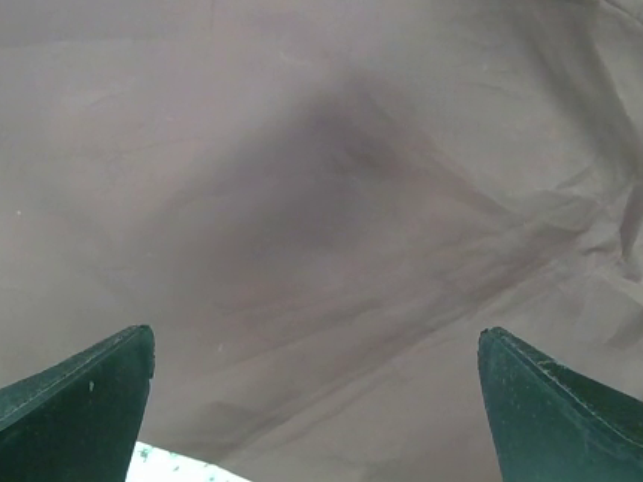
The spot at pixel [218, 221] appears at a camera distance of 10.3 inches.
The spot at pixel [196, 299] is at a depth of 10.6 inches.
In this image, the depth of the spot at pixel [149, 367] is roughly 6.0 inches.
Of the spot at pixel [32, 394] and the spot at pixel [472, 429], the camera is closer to the spot at pixel [32, 394].
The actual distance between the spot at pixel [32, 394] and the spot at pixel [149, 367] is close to 2.1 inches.
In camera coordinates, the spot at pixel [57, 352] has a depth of 10.4 inches.
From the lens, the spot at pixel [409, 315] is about 11.0 inches away.
